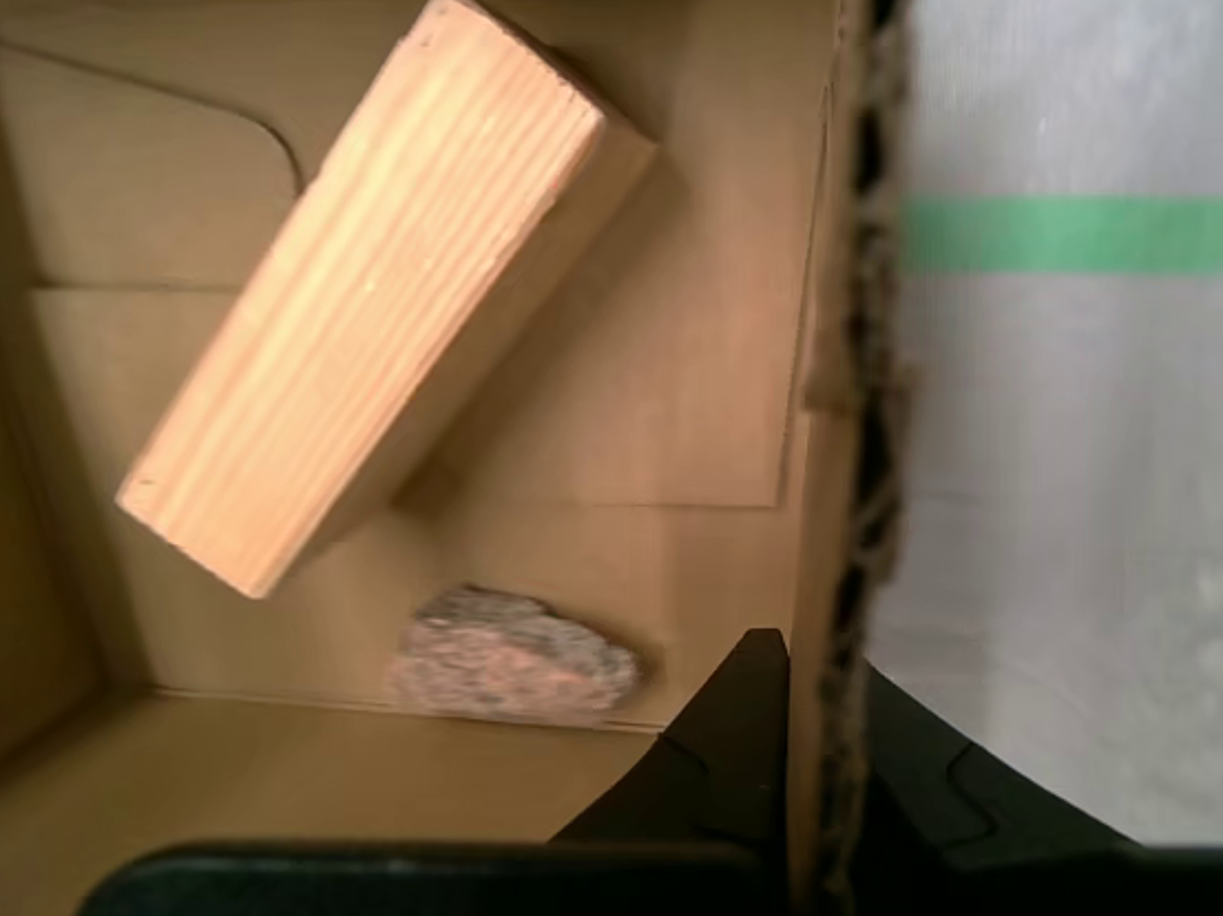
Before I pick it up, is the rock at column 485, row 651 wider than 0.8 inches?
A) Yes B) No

A)

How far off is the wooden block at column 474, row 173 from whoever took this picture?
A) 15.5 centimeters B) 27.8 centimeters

A)

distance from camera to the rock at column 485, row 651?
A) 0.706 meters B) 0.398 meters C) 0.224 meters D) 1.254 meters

C)

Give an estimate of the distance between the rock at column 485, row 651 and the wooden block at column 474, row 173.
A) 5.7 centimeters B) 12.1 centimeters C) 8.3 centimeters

B)

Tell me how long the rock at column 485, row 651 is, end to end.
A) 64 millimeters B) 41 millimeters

A)

